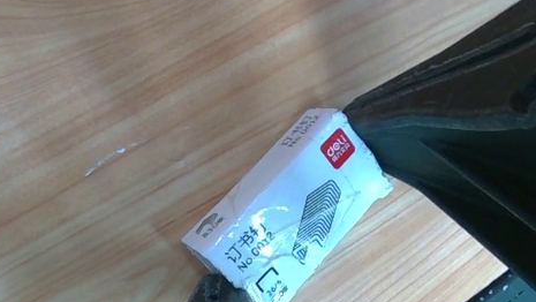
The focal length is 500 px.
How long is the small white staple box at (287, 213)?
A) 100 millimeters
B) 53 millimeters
B
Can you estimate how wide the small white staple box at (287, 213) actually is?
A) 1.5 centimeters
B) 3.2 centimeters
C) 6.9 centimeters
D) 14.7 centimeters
B
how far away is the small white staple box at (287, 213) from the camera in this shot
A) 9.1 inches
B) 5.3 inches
B
